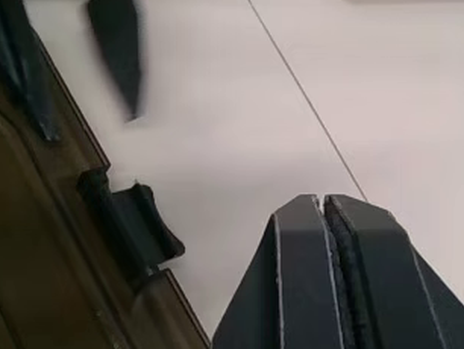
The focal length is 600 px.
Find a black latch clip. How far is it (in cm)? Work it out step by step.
Position in the image: (135, 225)
Endpoints: (103, 171), (158, 268)
Span in the image = sqrt((158 - 103)^2 + (268 - 171)^2) = 112 px
Actual span: about 4.4 cm
Depth = focal length * actual span / span in the image = 600 * 4.4 / 112 = 23.6 cm
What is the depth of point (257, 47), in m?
0.349
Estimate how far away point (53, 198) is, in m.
0.225
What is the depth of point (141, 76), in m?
0.246
